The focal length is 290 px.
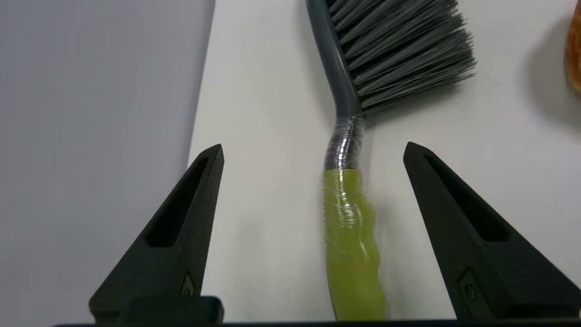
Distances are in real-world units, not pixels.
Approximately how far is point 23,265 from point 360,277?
0.697 ft

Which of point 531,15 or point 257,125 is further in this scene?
point 257,125

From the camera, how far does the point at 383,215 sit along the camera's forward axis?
0.191m

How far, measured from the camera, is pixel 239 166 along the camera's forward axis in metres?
0.259

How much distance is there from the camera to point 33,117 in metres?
0.189

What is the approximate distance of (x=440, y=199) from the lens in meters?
0.096

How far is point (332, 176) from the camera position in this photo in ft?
0.575

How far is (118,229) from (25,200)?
0.065 m

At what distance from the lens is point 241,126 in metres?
0.266

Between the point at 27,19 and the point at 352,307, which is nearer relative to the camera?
the point at 352,307

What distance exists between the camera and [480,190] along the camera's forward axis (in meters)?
0.166

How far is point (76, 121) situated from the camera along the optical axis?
0.210 m

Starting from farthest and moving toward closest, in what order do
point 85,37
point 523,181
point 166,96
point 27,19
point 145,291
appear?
point 166,96, point 85,37, point 27,19, point 523,181, point 145,291

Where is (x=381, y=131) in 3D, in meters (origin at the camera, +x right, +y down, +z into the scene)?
(0.059, -0.025, 0.201)

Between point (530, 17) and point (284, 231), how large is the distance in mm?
206

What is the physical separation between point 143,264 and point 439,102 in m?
0.183

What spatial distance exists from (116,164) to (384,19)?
8.85 inches

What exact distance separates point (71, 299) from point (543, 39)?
34.6 centimetres

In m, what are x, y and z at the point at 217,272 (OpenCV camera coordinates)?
(-0.067, 0.091, 0.252)

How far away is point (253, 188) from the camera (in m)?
0.248

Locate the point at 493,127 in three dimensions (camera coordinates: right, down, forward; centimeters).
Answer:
(11.4, -2.3, 16.8)

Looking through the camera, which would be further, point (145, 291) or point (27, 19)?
point (27, 19)

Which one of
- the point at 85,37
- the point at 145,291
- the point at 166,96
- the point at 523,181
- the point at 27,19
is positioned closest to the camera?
the point at 145,291
